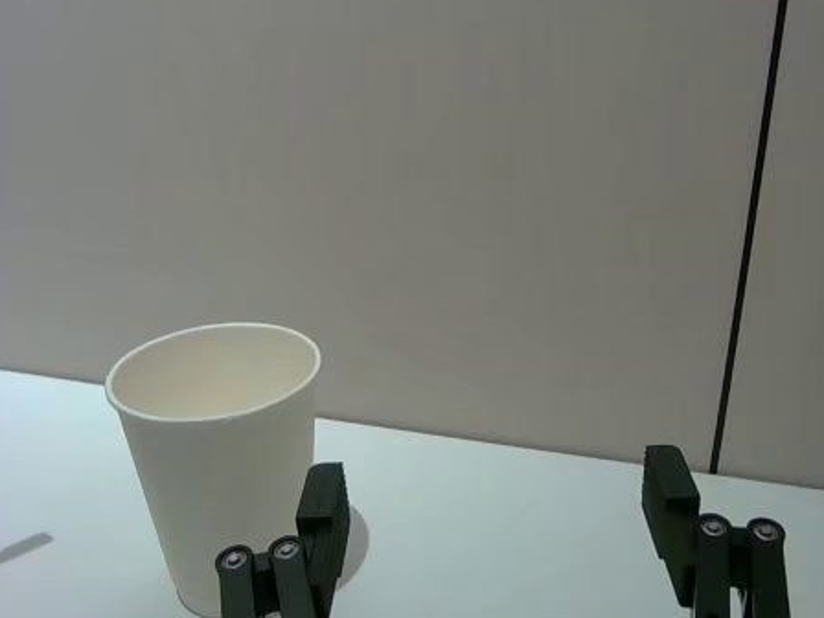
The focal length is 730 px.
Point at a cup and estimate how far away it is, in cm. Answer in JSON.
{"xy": [214, 497], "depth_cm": 29.7}
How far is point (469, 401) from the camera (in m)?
0.468
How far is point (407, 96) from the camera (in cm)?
40.3
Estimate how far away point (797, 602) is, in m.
0.338
